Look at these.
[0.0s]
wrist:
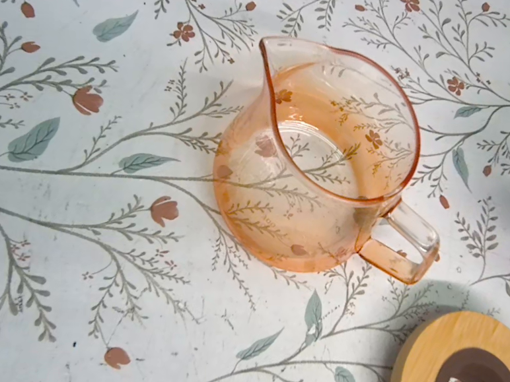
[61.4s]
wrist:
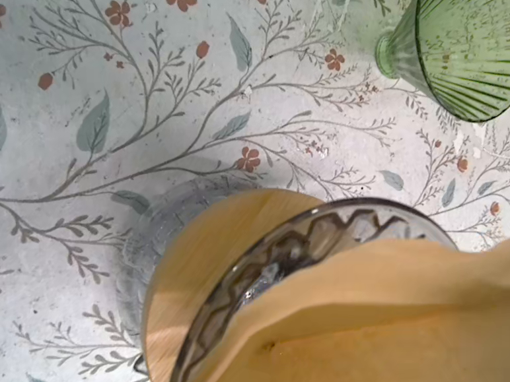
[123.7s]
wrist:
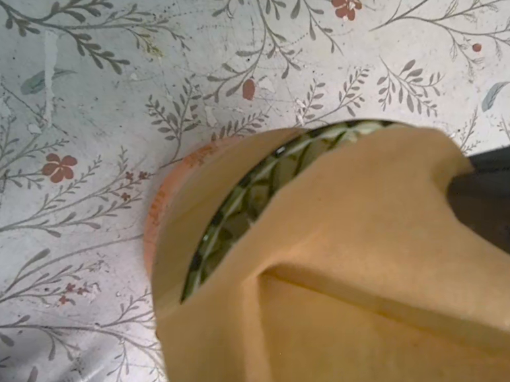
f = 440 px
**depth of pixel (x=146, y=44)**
approximately 23.7 centimetres

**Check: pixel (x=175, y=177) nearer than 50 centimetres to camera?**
yes

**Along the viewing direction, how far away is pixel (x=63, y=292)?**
approximately 23.2 centimetres

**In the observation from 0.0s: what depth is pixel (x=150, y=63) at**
approximately 28.5 centimetres

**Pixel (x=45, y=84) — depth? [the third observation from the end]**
approximately 26.8 centimetres

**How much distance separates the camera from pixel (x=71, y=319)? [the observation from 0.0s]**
approximately 23.3 centimetres

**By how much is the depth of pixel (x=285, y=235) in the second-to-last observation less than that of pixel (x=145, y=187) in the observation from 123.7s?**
12.2 centimetres

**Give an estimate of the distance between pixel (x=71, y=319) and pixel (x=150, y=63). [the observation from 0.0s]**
approximately 14.5 centimetres

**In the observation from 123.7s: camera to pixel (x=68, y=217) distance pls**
approximately 23.1 centimetres

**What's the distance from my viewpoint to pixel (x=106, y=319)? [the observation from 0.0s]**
approximately 23.6 centimetres

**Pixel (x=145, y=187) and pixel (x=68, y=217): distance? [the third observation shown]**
approximately 3.8 centimetres

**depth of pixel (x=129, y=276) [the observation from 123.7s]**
approximately 23.9 centimetres

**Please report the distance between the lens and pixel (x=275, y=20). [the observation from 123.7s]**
approximately 25.4 centimetres

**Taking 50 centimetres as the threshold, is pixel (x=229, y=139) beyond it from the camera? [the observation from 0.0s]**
no

